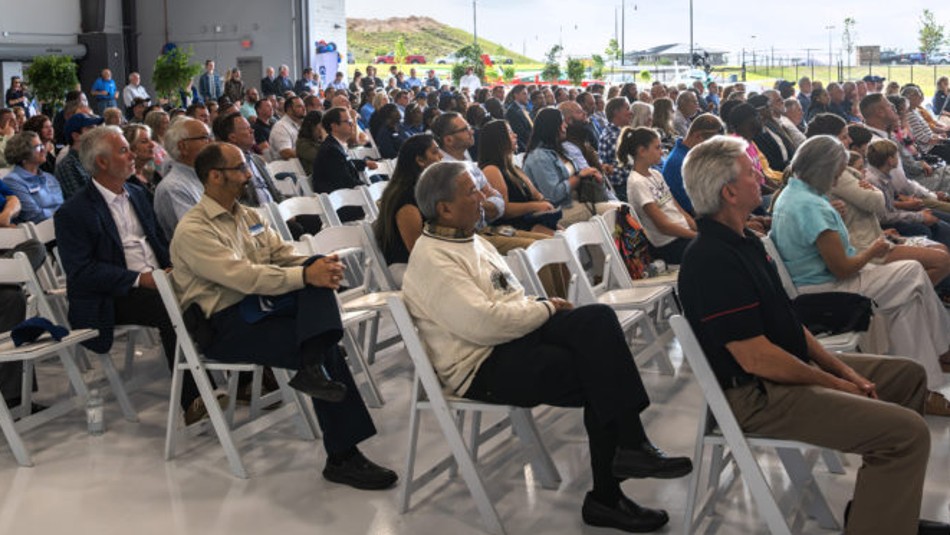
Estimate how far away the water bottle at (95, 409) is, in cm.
393.6
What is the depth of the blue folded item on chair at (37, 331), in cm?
376.0
